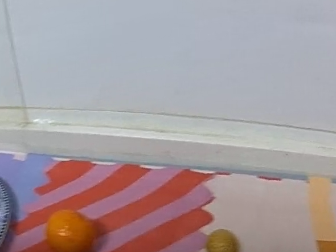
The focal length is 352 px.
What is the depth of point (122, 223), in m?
0.314
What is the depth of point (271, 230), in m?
0.296
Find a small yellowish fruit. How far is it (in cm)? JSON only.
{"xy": [221, 245], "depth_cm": 26.2}
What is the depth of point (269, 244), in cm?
28.3
